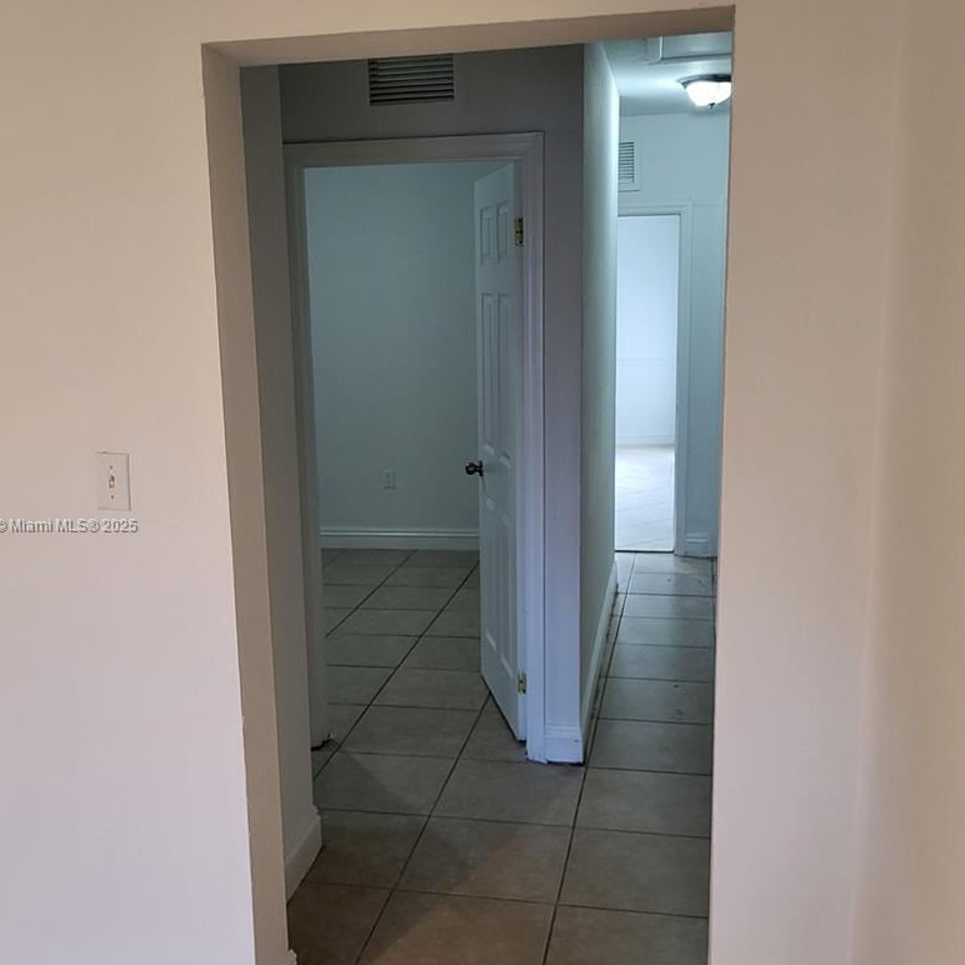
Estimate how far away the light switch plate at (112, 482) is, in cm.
223.1
